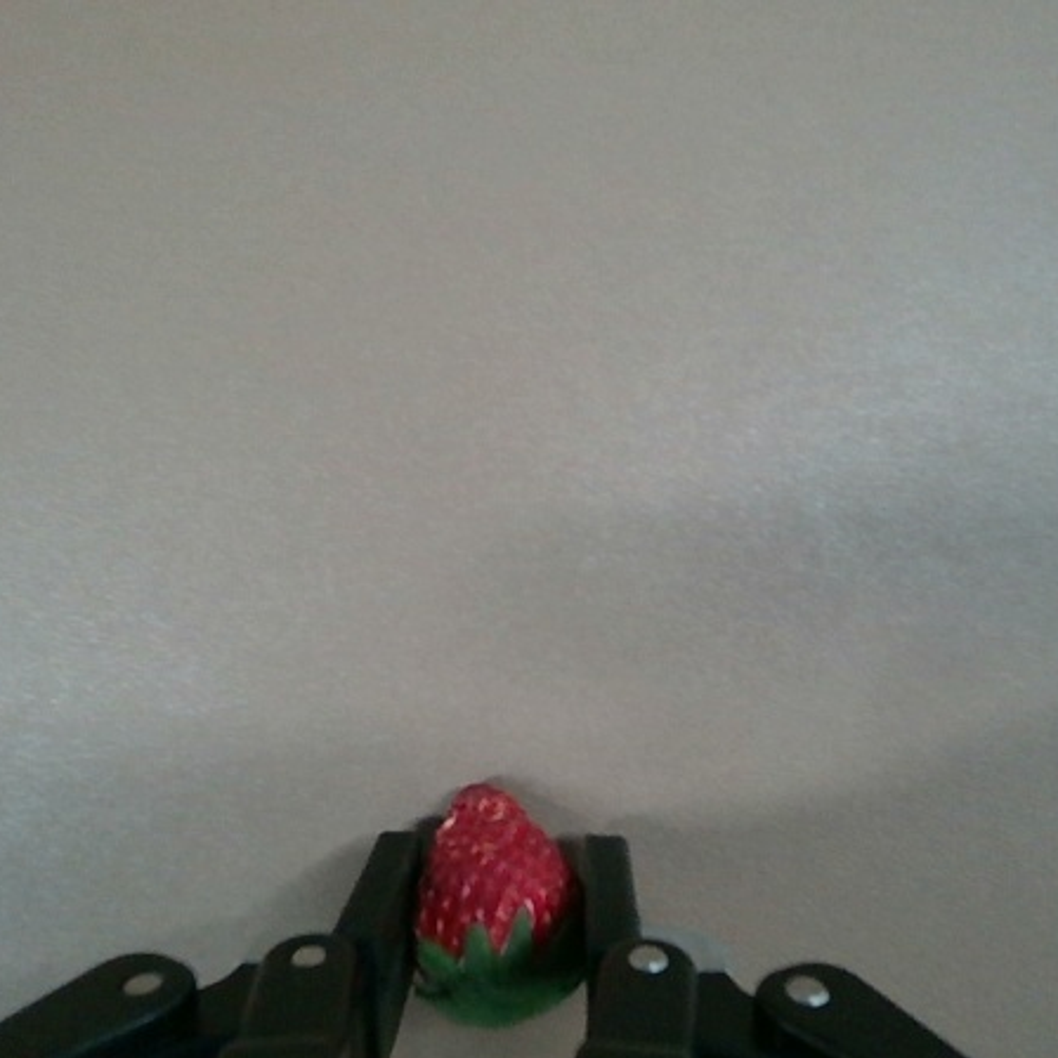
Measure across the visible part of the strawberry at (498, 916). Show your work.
True size ≈ 3.6 cm
Edges: (498, 789), (498, 1023)
Size in the image = 1023 - 789 = 234 px
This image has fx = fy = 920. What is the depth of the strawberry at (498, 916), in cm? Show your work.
Distance from the camera = focal length × true size / size in the image = 920 × 3.6 / 234 = 14.2 cm
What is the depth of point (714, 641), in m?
0.17
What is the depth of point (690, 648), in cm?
16.6
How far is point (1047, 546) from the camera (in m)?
0.17
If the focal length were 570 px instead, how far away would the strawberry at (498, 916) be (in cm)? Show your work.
Distance from the camera = focal length × true size / size in the image = 570 × 3.6 / 234 = 8.8 cm
